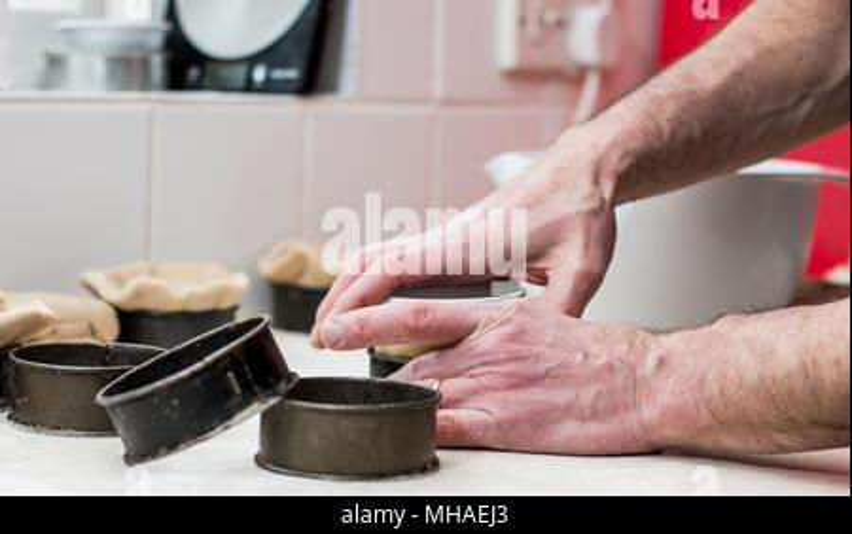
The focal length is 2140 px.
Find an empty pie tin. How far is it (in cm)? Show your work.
Location: (197, 391)
Edge pixels: (116, 428), (279, 351)
Span in the image = √((279 - 116)² + (428 - 351)²) = 180 px
Physical span ≈ 9.0 cm
Depth = focal length × physical span / span in the image = 2140 × 9.0 / 180 = 107.0 cm
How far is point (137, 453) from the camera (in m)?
1.081
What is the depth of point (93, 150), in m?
1.508
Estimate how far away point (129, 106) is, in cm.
152.6
